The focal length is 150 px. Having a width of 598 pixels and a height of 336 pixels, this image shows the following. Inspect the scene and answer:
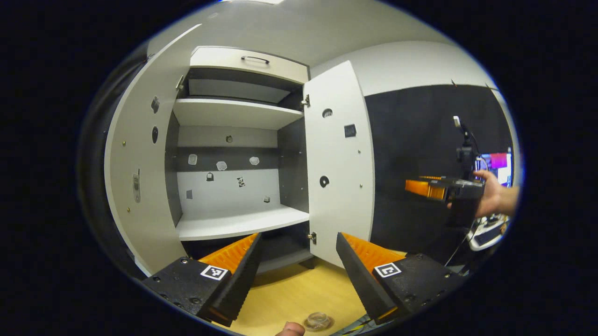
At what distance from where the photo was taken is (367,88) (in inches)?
49.64

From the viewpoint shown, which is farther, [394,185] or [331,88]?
[394,185]

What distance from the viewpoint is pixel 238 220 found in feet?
1.577

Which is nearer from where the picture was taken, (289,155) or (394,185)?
(289,155)

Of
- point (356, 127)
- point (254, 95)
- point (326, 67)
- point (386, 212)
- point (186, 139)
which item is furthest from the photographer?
point (326, 67)

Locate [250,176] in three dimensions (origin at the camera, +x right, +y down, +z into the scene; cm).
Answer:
(-22.2, 2.8, 66.0)

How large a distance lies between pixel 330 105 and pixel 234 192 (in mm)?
554

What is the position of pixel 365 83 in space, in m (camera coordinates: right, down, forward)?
(0.743, -1.108, 1.277)

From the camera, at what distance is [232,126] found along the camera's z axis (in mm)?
607

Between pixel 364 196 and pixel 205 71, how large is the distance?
702 mm

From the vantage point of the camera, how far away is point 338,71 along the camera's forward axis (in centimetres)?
39.4

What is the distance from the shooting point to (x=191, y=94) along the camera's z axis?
478mm

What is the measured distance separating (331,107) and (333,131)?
0.096 m

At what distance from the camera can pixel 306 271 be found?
0.543 m

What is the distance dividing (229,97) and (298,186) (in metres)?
0.597

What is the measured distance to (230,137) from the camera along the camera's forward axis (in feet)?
2.003

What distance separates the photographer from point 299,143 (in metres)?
0.592
